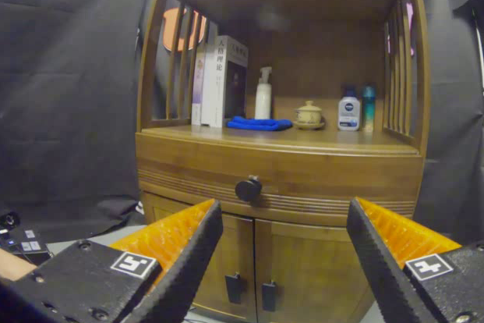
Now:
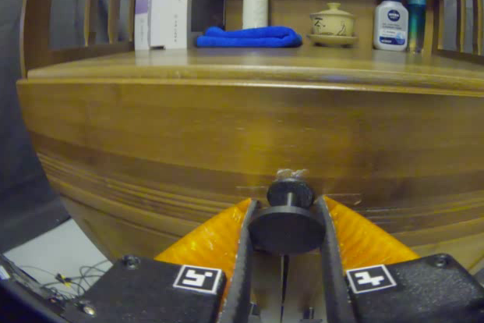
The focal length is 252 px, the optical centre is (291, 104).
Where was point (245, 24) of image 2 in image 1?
[256, 114]
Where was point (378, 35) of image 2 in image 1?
[339, 121]
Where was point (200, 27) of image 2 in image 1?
[230, 115]
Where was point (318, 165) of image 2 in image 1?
[261, 177]
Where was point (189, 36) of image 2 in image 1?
[223, 120]
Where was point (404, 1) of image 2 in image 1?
[359, 96]
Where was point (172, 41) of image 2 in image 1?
[214, 123]
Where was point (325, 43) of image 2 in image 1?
[302, 127]
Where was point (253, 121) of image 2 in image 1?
[241, 160]
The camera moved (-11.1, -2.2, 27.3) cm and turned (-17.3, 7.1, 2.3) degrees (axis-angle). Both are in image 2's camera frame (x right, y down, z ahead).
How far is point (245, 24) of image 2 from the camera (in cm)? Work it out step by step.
Match in image 1: (256, 114)
Lens distortion: too large to triangulate
Depth ≈ 40.2 cm
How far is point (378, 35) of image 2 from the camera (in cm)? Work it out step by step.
Match in image 1: (339, 121)
Lens distortion: too large to triangulate
Depth ≈ 41.7 cm
